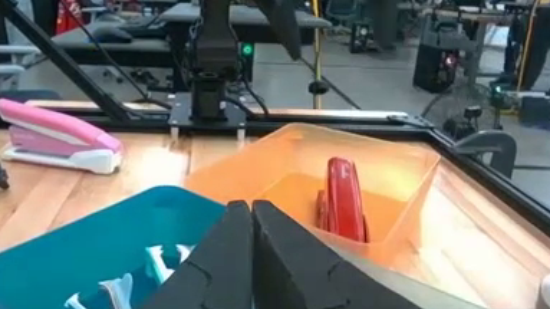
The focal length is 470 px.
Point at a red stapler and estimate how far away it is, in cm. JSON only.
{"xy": [342, 219], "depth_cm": 42.9}
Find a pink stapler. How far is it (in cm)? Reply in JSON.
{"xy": [58, 140], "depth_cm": 60.6}
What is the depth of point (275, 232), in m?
0.086
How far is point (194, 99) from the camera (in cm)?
76.7
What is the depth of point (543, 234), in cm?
48.9
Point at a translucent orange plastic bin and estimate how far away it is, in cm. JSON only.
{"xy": [275, 171], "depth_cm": 59.0}
